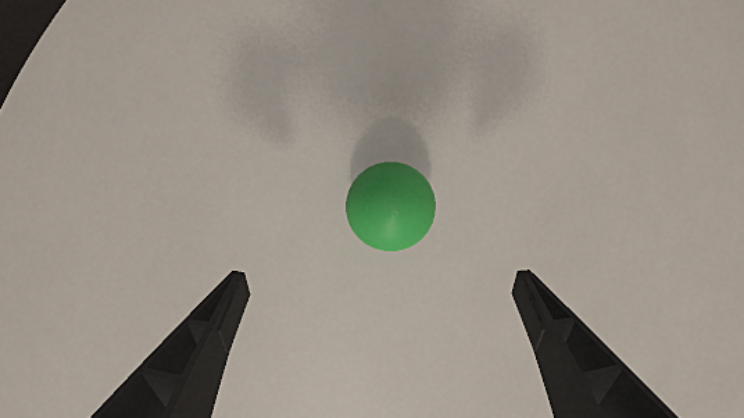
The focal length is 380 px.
the move, not forward, that aims the claw at the ball near (390,206), in millimeters? -> Right 3 mm; up 5 mm
the move, not forward, that aims the claw at pixel (86,68), in millimeters? -> Left 145 mm; up 52 mm
the move, not forward, that aims the claw at pixel (401,160), in millimeters? -> Right 9 mm; up 5 mm
how much left or right till im lined up with pixel (3,209)
Answer in millimeters. -> Left 216 mm
What forward advance puts the fingertips level with the ball near (390,206), in millimeters? -> 33 mm
40 mm forward along the gripper axis — would that still leave it short of pixel (401,160)? (yes/no) -> Yes
